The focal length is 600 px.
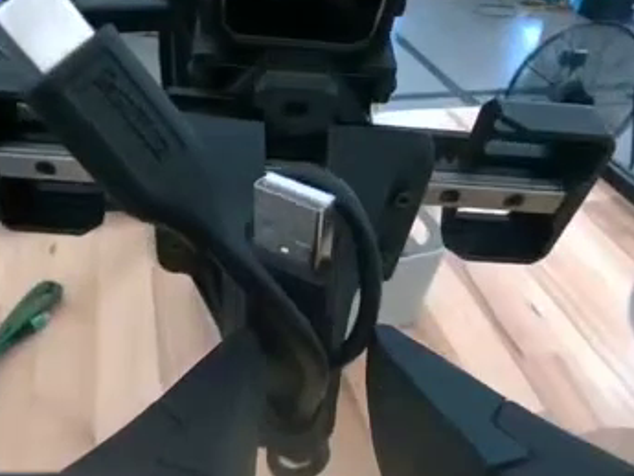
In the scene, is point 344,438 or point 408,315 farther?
point 408,315

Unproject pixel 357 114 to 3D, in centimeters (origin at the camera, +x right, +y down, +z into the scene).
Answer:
(1.1, -3.6, 17.7)

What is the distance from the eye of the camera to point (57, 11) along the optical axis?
8.3cm

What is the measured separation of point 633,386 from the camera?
473mm

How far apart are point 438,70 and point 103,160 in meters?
3.60

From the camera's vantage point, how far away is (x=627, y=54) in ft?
8.06

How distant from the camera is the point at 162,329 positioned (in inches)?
18.88

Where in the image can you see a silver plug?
[294, 217]

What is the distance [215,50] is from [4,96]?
59 millimetres

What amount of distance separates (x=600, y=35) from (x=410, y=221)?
2653 mm

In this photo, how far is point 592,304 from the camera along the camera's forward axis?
550 millimetres

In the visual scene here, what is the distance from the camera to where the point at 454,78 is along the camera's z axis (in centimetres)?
341.9

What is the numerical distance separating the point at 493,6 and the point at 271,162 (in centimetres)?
491.2

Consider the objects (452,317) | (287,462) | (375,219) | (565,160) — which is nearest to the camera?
(287,462)

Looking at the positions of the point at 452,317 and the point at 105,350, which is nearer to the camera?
the point at 105,350

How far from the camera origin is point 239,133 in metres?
0.15

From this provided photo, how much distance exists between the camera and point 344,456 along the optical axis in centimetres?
40.0

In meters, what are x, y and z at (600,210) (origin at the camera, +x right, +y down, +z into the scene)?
(0.305, -0.030, 0.675)

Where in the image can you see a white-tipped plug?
(48,24)
